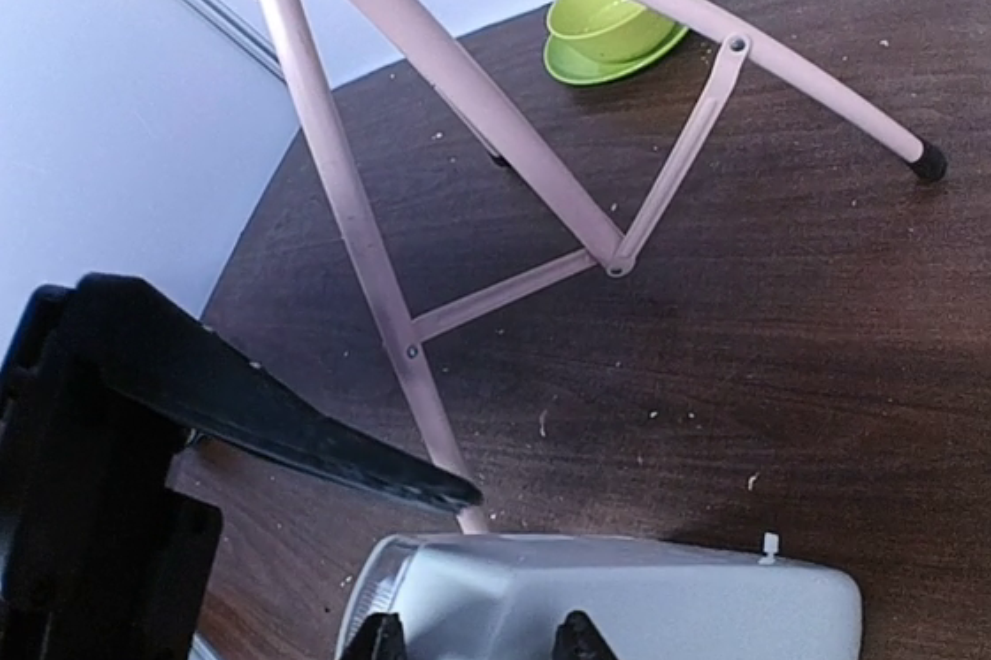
(1) Which gripper side, right or left, should face away from the stand leg located at (x=305, y=75) for a sideways push, as the camera sees it?
Solution: right
(2) If a cursor that belongs on the stand leg located at (x=305, y=75) sat on the green cup located at (x=611, y=30) instead, which way would it be off, left or right?
Solution: right
(3) Sweeping left in the camera image, does the gripper travel away from or toward the green cup located at (x=611, y=30)?
Solution: away from
